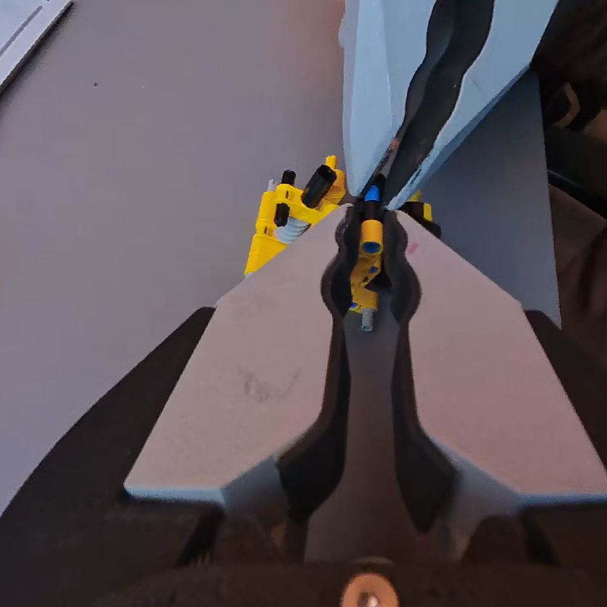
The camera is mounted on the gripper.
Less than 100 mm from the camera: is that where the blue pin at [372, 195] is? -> No.
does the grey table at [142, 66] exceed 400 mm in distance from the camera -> No.
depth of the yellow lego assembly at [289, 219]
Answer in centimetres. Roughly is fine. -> 17 cm.
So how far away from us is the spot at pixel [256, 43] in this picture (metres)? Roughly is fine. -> 0.25 m.
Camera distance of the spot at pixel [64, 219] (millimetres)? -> 179 mm.
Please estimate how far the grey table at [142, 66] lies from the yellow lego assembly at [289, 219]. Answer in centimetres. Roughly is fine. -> 11 cm.
